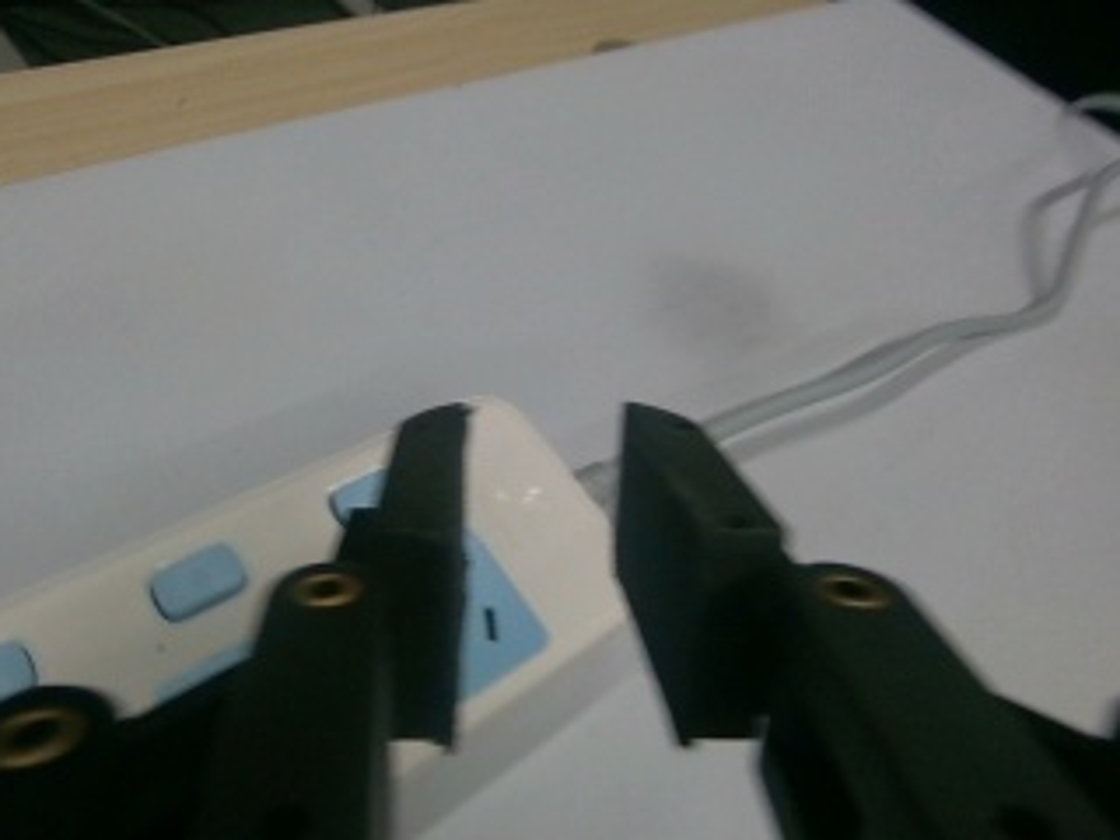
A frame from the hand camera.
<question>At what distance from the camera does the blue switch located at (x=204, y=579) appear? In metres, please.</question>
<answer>About 0.158 m.</answer>
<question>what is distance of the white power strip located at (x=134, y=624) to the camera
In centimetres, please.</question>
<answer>The depth is 15.0 cm.</answer>
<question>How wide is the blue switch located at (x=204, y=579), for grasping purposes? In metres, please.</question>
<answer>The blue switch located at (x=204, y=579): about 0.012 m.</answer>
